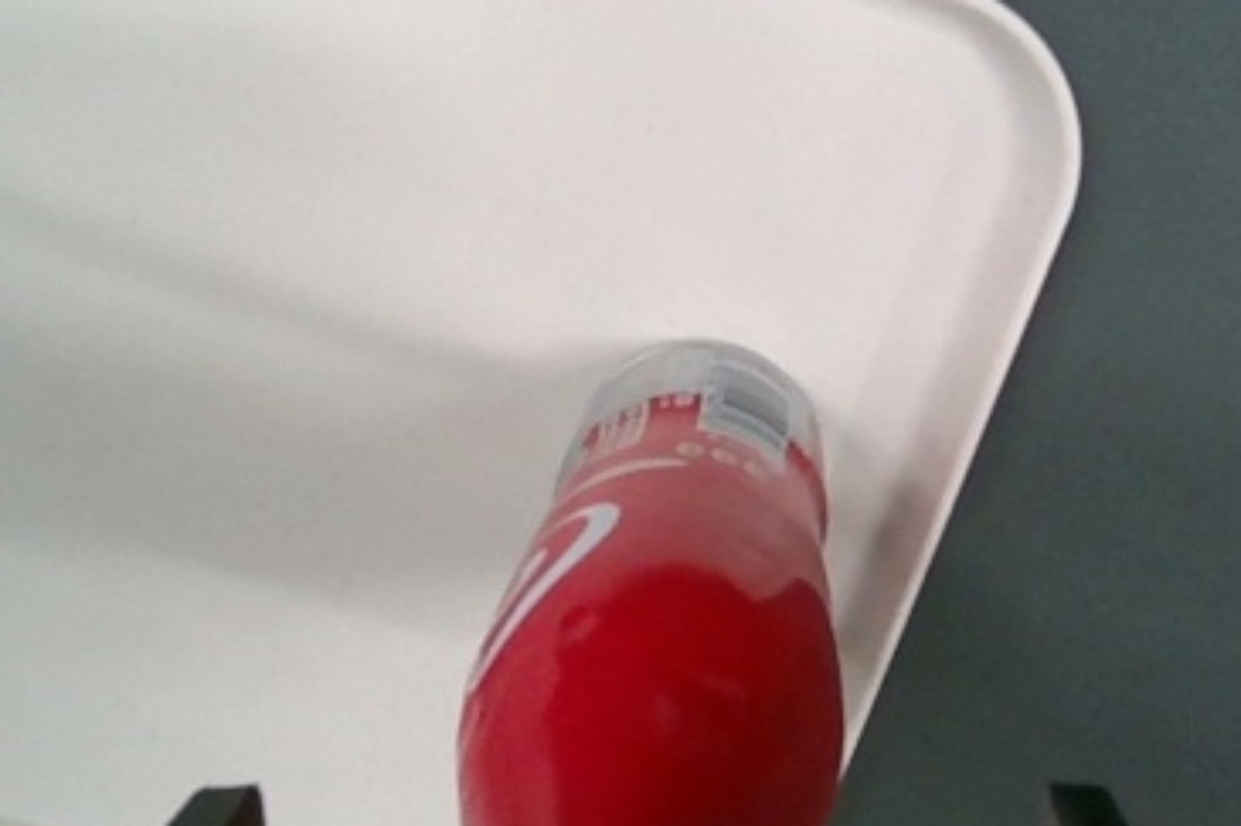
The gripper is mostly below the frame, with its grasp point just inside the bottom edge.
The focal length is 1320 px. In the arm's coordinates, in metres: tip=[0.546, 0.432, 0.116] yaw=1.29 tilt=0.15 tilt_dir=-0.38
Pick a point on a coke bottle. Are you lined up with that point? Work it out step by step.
Coke bottle: at (657, 701)
Spot straight below the gripper: (640, 812)
Gap right in the image ≈ 0.003 m
Gap up in the image ≈ 0.016 m
Image right, in the arm's axes = (cos(yaw), sin(yaw)) = (cos(1.29), sin(1.29)) = (0.277, 0.961)
Image up, in the arm's axes = (-sin(yaw), cos(yaw)) = (-0.961, 0.277)
Move = gap right × image right + gap up × image up = 0.003 × (0.277, 0.961) + 0.016 × (-0.961, 0.277) = (-0.015, 0.007) m
New position = tip + move = (0.546, 0.432) + (-0.015, 0.007) = (0.531, 0.439) m
Length of the move = √((-0.015)² + 0.007²) = 0.017 m
Lined up (within 0.02 m)? 0.017 < 0.02, so yes
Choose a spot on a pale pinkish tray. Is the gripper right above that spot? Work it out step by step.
Pale pinkish tray: at (130, 226)
Spot straight below the gripper: (640, 812)
Gap right in the image ≈ -0.113 m
Gap up in the image ≈ 0.051 m
Image right, in the arm's axes = (cos(yaw), sin(yaw)) = (cos(1.29), sin(1.29)) = (0.277, 0.961)
Image up, in the arm's axes = (-sin(yaw), cos(yaw)) = (-0.961, 0.277)
Move = gap right × image right + gap up × image up = -0.113 × (0.277, 0.961) + 0.051 × (-0.961, 0.277) = (-0.080, -0.094) m
New position = tip + move = (0.546, 0.432) + (-0.080, -0.094) = (0.466, 0.338) m
Length of the move = √((-0.080)² + (-0.094)²) = 0.123 m
Lined up (within 0.02 m)? 0.123 ≥ 0.02, so no
